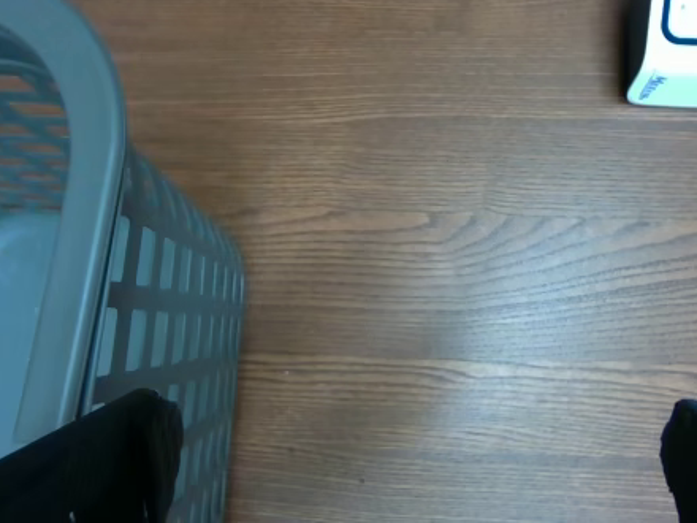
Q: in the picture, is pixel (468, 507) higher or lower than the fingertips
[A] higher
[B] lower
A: B
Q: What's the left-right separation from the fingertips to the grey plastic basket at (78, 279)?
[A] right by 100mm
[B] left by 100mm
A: B
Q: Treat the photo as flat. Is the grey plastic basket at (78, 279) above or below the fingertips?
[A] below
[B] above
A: B
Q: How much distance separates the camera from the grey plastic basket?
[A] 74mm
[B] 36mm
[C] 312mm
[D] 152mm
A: D
